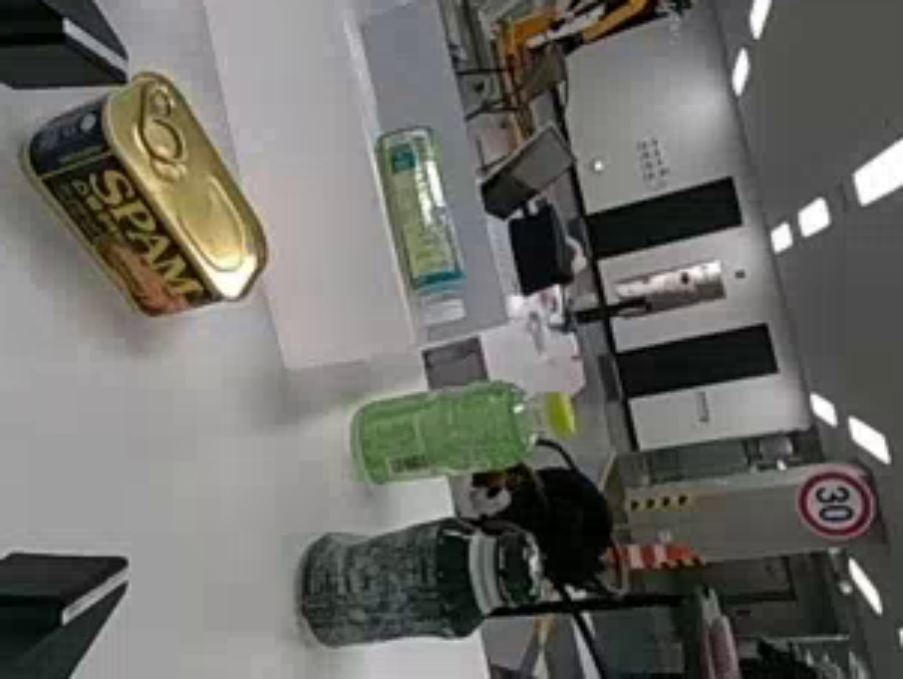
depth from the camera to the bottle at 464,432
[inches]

The camera is 17.4 in from the bottle at 464,432.

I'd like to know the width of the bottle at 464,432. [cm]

Probably around 5.6 cm.

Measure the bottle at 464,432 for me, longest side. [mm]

That's around 154 mm.

